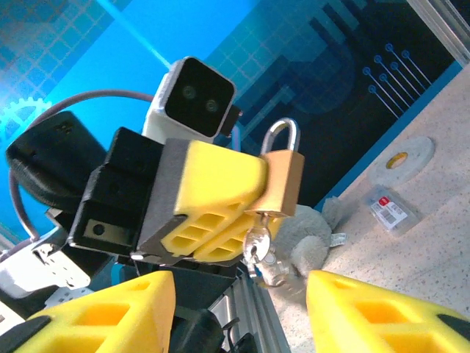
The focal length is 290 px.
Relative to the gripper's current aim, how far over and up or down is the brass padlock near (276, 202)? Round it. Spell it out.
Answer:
right: one centimetre, up: two centimetres
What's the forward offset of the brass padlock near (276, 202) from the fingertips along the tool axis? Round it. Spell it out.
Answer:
two centimetres
